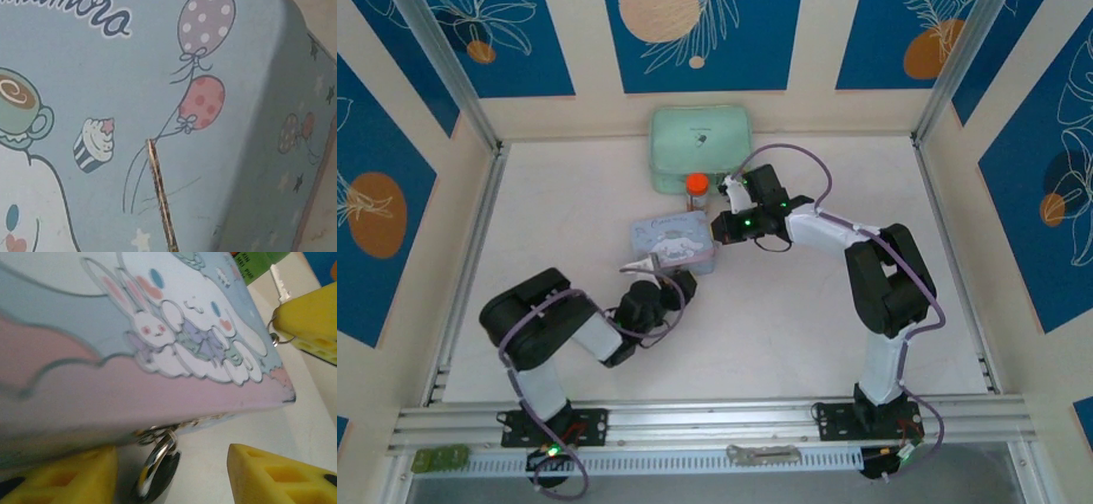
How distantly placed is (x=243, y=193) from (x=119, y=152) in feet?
0.109

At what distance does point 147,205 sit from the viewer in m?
0.109

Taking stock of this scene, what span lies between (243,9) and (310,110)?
0.042 metres

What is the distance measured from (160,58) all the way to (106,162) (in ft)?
0.100

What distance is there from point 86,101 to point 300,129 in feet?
0.199

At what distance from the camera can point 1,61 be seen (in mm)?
149

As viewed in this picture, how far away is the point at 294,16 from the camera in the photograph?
104mm

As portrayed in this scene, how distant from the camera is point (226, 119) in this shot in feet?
0.335

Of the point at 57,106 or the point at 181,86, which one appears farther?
the point at 57,106

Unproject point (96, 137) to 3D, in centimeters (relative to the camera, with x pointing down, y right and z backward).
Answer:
(0.3, -1.9, -12.2)

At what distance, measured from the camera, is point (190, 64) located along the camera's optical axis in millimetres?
110

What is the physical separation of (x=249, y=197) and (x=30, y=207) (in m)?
0.064

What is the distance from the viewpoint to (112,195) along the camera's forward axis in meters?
0.116

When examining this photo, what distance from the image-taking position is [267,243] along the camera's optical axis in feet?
0.426

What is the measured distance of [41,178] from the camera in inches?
5.18

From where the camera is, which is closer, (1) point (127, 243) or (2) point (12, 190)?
(1) point (127, 243)

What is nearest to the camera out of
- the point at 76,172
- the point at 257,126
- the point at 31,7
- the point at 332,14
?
the point at 257,126

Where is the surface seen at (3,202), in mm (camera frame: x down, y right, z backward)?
(24, -50, -139)

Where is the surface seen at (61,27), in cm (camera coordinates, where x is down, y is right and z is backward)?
(-2.9, -3.2, -13.6)

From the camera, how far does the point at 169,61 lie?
0.371 feet

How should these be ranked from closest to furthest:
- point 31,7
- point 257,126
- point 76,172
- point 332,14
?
1. point 257,126
2. point 76,172
3. point 31,7
4. point 332,14

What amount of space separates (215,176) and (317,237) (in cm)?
7.7
